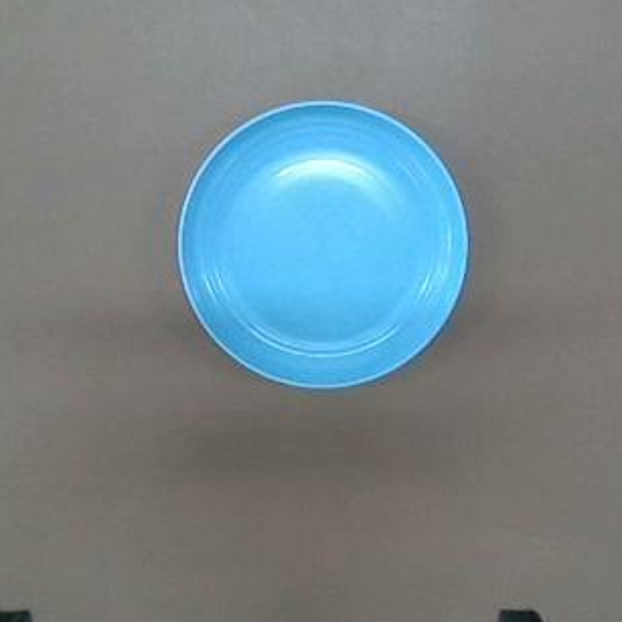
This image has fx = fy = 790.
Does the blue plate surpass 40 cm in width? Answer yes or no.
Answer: no
